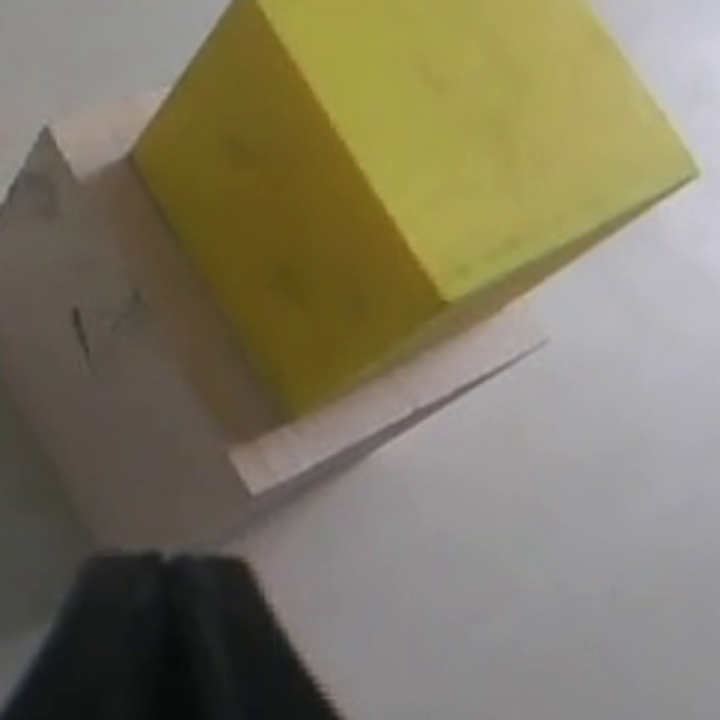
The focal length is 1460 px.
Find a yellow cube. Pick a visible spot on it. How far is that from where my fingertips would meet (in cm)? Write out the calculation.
Where the fingertips would meet: pixel (185, 665), depth ≈ 12.0 cm
Yellow cube: pixel (412, 120), depth ≈ 23.0 cm
Ahead = object depth - fingertip depth = 23.0 - 12.0 = 11.0 cm
Right of the fingertips ≈ 3.7 cm
Down from the fingertips ≈ -5.6 cm
Straight-line distance = √(ahead² + right² + down²) = √(11.0² + 3.7² + (-5.6)²) = 12.9 cm
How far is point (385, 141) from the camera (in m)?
0.23
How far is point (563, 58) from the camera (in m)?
0.25
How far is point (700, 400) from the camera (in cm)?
40.7
